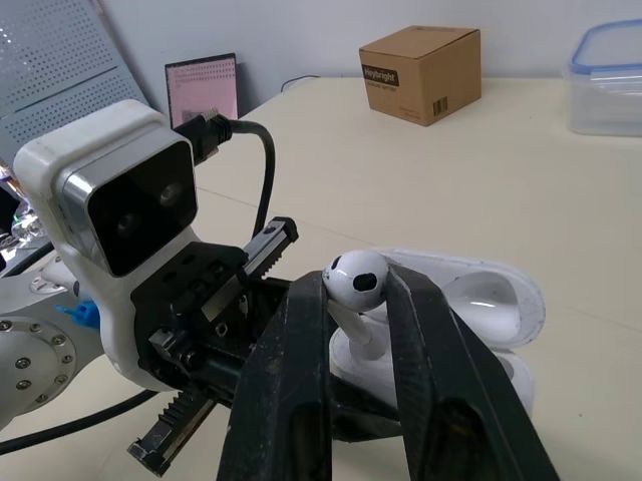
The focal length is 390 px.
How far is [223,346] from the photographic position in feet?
0.44

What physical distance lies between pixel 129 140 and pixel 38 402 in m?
0.16

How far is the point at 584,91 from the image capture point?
0.41 meters

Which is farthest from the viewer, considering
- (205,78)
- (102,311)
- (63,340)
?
(205,78)

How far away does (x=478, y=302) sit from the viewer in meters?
0.10

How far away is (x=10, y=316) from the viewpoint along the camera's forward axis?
0.18 m

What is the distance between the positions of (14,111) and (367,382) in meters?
1.30

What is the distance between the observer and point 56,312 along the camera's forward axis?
18.6 centimetres

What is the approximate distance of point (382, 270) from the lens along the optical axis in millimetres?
93

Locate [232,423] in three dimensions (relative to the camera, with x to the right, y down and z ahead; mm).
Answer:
(-14, 28, 59)

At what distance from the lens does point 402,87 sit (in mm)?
547

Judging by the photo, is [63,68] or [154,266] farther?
[63,68]

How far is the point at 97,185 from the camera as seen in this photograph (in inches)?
4.25

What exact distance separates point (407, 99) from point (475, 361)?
0.55 meters

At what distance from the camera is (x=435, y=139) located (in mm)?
531

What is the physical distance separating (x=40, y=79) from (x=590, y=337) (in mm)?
1303

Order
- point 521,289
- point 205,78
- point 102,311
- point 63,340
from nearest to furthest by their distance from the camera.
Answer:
point 521,289 < point 102,311 < point 63,340 < point 205,78

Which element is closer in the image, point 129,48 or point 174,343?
point 174,343

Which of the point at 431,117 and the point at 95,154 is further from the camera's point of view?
the point at 431,117

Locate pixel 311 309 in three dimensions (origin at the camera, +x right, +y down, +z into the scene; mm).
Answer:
(-2, 13, 76)

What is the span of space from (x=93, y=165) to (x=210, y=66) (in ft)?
3.04

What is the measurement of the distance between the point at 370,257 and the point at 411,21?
0.65 m

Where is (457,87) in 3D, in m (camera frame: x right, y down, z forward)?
(0.182, -0.209, 0.528)
